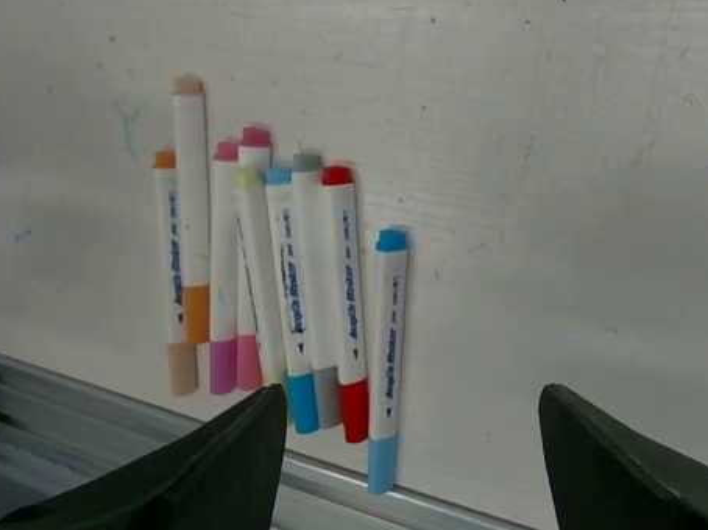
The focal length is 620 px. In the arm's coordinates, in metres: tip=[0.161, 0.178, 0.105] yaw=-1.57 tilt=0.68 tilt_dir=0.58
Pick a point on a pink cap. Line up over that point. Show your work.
Pink cap: at (226, 151)
Spot straight below the gripper: (518, 277)
Gap right in the picture ≈ -0.126 m
Gap up in the picture ≈ 0.043 m
Picture right, in the arm's axes = (cos(yaw), sin(yaw)) = (cos(-1.57), sin(-1.57)) = (0.001, -1.000)
Picture up, in the arm's axes = (-sin(yaw), cos(yaw)) = (1.000, 0.001)
Move = gap right × picture right + gap up × picture up = -0.126 × (0.001, -1.000) + 0.043 × (1.000, 0.001) = (0.043, 0.126) m
New position = tip + move = (0.161, 0.178) + (0.043, 0.126) = (0.204, 0.304) m
Distance to move = √(0.043² + 0.126²) = 0.133 m
Lined up already (within 0.02 m)? 0.133 ≥ 0.02, so no
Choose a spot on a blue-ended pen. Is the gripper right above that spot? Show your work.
Blue-ended pen: at (393, 239)
Spot straight below the gripper: (518, 277)
Gap right in the picture ≈ -0.049 m
Gap up in the picture ≈ 0.011 m
Picture right, in the arm's axes = (cos(yaw), sin(yaw)) = (cos(-1.57), sin(-1.57)) = (0.001, -1.000)
Picture up, in the arm's axes = (-sin(yaw), cos(yaw)) = (1.000, 0.001)
Move = gap right × picture right + gap up × picture up = -0.049 × (0.001, -1.000) + 0.011 × (1.000, 0.001) = (0.011, 0.049) m
New position = tip + move = (0.161, 0.178) + (0.011, 0.049) = (0.172, 0.227) m
Distance to move = √(0.011² + 0.049²) = 0.050 m
Lined up (within 0.02 m)? 0.050 ≥ 0.02, so no
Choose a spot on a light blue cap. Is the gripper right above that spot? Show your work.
Light blue cap: at (382, 449)
Spot straight below the gripper: (518, 277)
Gap right in the picture ≈ -0.056 m
Gap up in the picture ≈ -0.085 m
Picture right, in the arm's axes = (cos(yaw), sin(yaw)) = (cos(-1.57), sin(-1.57)) = (0.001, -1.000)
Picture up, in the arm's axes = (-sin(yaw), cos(yaw)) = (1.000, 0.001)
Move = gap right × picture right + gap up × picture up = -0.056 × (0.001, -1.000) + (-0.085) × (1.000, 0.001) = (-0.085, 0.056) m
New position = tip + move = (0.161, 0.178) + (-0.085, 0.056) = (0.076, 0.234) m
Distance to move = √((-0.085)² + 0.056²) = 0.102 m
Lined up (within 0.02 m)? 0.102 ≥ 0.02, so no
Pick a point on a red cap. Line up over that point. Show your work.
Red cap: at (351, 393)
Spot straight below the gripper: (518, 277)
Gap right in the picture ≈ -0.070 m
Gap up in the picture ≈ -0.059 m
Picture right, in the arm's axes = (cos(yaw), sin(yaw)) = (cos(-1.57), sin(-1.57)) = (0.001, -1.000)
Picture up, in the arm's axes = (-sin(yaw), cos(yaw)) = (1.000, 0.001)
Move = gap right × picture right + gap up × picture up = -0.070 × (0.001, -1.000) + (-0.059) × (1.000, 0.001) = (-0.059, 0.070) m
New position = tip + move = (0.161, 0.178) + (-0.059, 0.070) = (0.102, 0.248) m
Distance to move = √((-0.059)² + 0.070²) = 0.092 m
Lined up already (within 0.02 m)? 0.092 ≥ 0.02, so no
